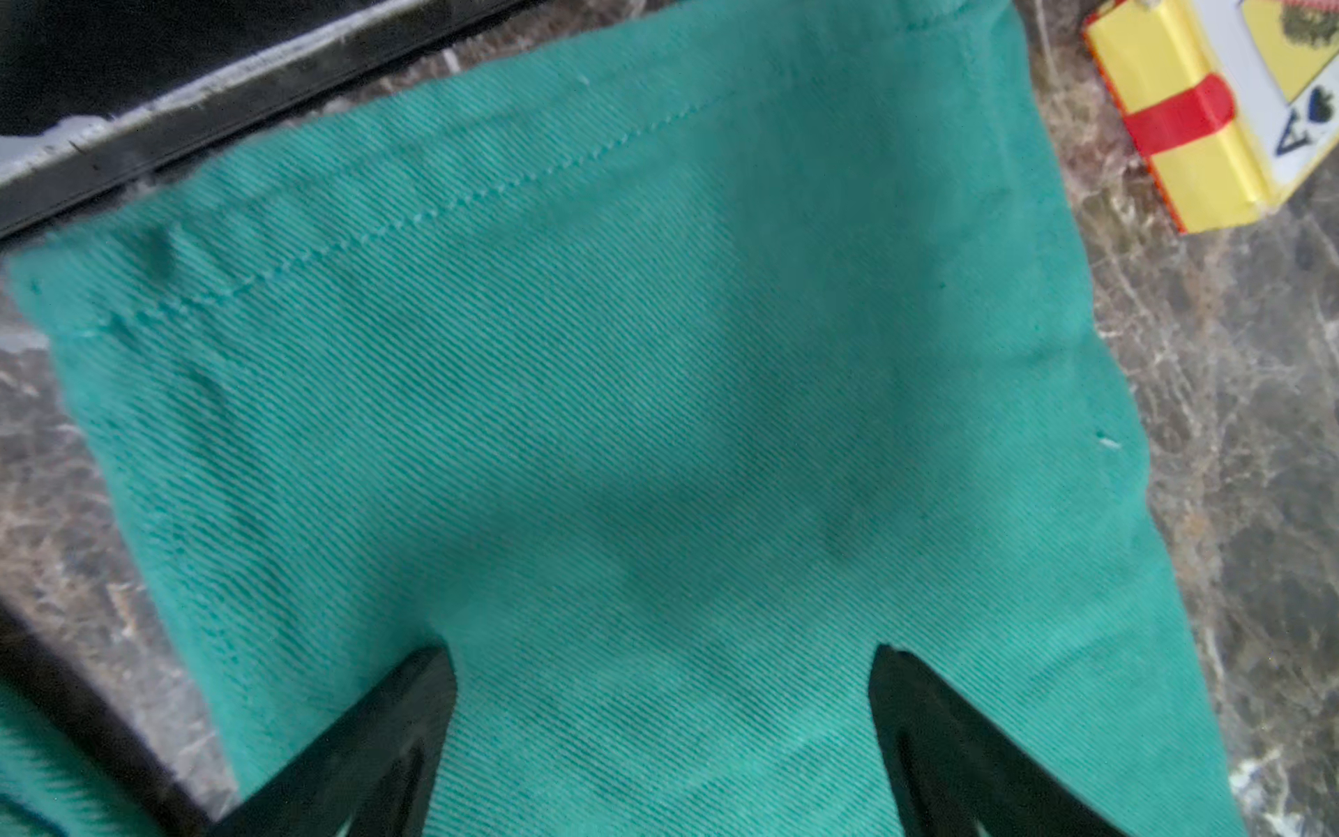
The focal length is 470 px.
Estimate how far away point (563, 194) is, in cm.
10.2
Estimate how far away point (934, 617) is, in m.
0.12
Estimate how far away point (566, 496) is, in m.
0.10
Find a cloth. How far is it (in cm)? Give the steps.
Location: (602, 364)
Edge pixels: (180, 652), (1118, 371)
Size in the image = sqrt((1118 - 180)^2 + (652 - 371)^2) = 979 px
True size: about 23.4 cm
Distance = focal length * true size / size in the image = 470 * 23.4 / 979 = 11.2 cm
